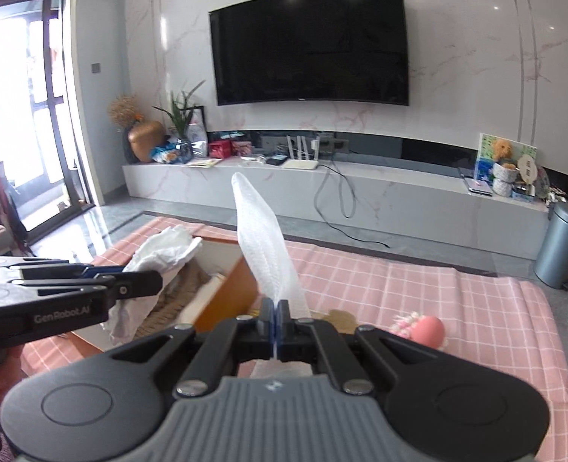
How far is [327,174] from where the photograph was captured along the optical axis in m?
1.503

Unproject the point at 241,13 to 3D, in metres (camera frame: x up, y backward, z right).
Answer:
(1.338, -1.347, -0.249)

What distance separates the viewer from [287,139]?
174.8cm

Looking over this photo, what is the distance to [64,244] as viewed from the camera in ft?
5.422

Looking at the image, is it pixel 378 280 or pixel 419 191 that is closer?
pixel 378 280

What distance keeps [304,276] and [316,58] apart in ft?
4.256

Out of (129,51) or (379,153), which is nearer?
(379,153)

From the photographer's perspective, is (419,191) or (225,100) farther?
(225,100)

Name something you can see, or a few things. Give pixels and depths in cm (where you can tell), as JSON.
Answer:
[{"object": "tablecloth", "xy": [431, 287], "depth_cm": 52.3}, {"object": "pink ball", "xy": [427, 330], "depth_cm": 34.9}, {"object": "box", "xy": [225, 298], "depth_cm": 40.9}, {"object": "cloth", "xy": [163, 253], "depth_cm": 19.2}, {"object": "white foam sheet", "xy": [267, 242]}]

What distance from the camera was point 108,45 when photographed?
1.788 m

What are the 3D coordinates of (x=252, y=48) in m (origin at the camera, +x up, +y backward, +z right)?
(1.099, -1.449, -0.180)

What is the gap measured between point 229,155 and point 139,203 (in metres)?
0.896

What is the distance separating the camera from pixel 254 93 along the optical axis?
159.9 centimetres

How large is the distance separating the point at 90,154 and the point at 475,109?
290.2 centimetres

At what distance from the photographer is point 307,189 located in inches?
62.95

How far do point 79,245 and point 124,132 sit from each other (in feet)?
3.512

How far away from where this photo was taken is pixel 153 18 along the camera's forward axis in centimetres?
165.0

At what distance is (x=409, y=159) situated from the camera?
4.977 ft
